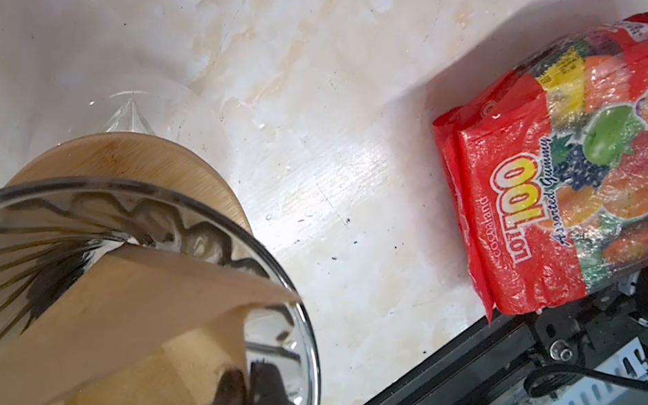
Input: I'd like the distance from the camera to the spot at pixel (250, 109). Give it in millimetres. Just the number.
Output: 274
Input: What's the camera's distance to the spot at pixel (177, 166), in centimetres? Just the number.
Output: 15.1
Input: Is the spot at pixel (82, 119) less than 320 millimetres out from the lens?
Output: yes
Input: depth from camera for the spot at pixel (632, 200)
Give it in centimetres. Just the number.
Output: 32.6
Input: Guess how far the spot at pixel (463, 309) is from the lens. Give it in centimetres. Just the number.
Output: 37.2
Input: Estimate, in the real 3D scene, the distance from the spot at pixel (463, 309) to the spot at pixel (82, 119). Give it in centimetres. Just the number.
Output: 29.0
